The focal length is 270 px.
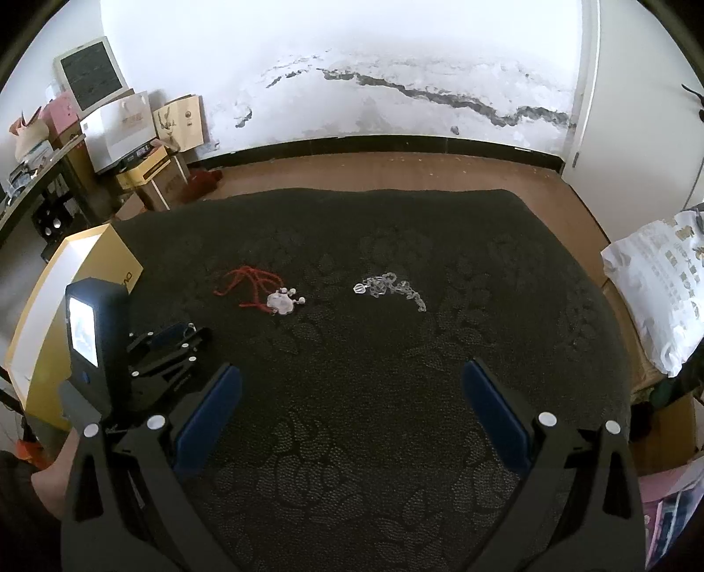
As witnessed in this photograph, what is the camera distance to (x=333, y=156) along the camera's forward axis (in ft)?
4.742

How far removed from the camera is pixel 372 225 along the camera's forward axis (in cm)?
35.6

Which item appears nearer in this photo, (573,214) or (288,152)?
(573,214)

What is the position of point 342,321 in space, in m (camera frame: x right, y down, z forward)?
(-0.012, 0.034, 0.271)

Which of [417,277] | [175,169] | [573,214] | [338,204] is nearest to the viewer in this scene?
[417,277]

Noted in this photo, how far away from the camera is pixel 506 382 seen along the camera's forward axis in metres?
0.214

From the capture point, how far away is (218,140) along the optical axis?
55.14 inches

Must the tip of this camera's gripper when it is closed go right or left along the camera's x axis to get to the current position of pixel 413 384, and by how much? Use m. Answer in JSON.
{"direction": "right", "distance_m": 0.052}

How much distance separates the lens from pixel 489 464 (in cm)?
17.1

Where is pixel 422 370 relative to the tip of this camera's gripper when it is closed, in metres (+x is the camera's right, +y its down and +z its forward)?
(0.061, 0.038, 0.104)

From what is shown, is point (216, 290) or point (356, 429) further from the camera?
point (216, 290)

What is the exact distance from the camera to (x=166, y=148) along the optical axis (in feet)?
3.600

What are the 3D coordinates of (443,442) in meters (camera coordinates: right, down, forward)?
(0.075, 0.129, 0.191)

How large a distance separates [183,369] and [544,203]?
1519mm

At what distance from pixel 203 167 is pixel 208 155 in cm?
11.2

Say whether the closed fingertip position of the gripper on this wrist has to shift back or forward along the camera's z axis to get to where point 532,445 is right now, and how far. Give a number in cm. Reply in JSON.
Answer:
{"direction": "back", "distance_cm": 7.4}

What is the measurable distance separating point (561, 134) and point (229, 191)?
2.047 metres

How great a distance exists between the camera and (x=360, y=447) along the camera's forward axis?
19.6 centimetres

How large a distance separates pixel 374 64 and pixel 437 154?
2.100 ft

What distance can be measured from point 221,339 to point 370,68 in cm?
143.7

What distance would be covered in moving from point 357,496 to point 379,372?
115 millimetres

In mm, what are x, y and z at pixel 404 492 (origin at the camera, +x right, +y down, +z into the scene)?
(40, 164, 168)

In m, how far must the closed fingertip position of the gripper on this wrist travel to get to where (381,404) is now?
0.112

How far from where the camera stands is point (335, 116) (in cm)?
128.9

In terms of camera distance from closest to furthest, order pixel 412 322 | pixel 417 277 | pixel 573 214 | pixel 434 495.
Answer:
pixel 434 495 < pixel 412 322 < pixel 417 277 < pixel 573 214

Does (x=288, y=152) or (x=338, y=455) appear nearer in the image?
(x=338, y=455)

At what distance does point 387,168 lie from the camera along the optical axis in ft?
4.291
